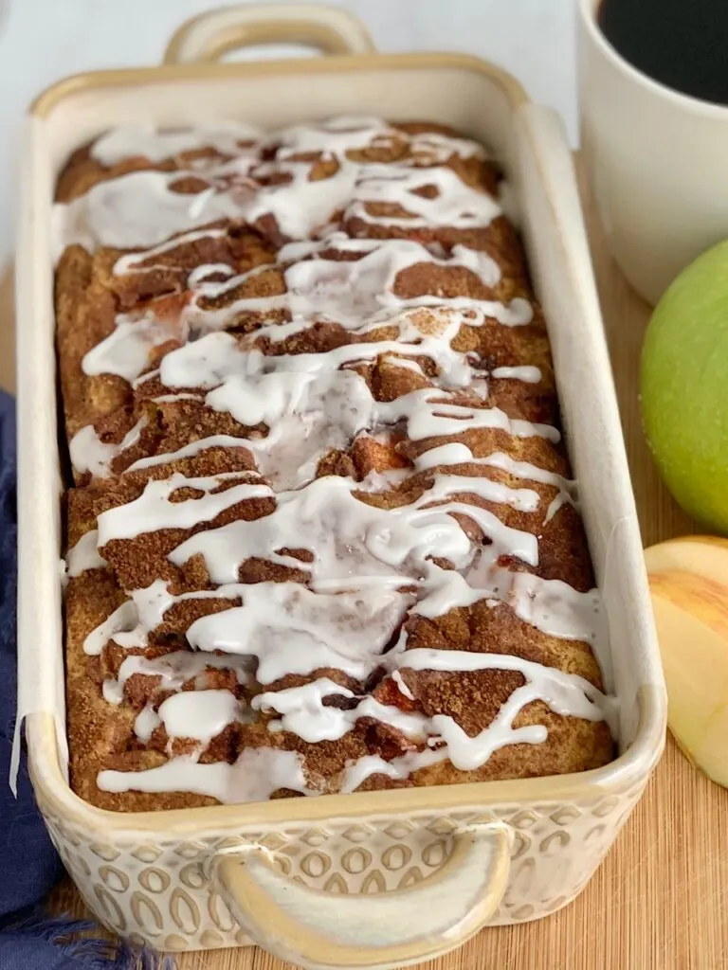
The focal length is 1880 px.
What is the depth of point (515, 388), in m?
0.504
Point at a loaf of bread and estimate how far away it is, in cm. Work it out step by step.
Position in the image: (311, 472)
Endpoints: (247, 127), (369, 786)
Size in pixels = √((369 − 247)² + (786 − 127)²) = 670 px
Real size ≈ 17.2 cm
Depth = focal length × real size ÷ size in pixels = 1880 × 17.2 ÷ 670 = 48.3 cm
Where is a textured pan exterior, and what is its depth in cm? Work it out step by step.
Position in the image: (325, 830)
Endpoints: (175, 69), (359, 890)
Size in pixels = √((359 − 175)² + (890 − 69)²) = 841 px
Real size ≈ 19.2 cm
Depth = focal length × real size ÷ size in pixels = 1880 × 19.2 ÷ 841 = 42.9 cm
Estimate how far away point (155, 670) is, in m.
0.458
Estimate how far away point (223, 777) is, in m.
0.439
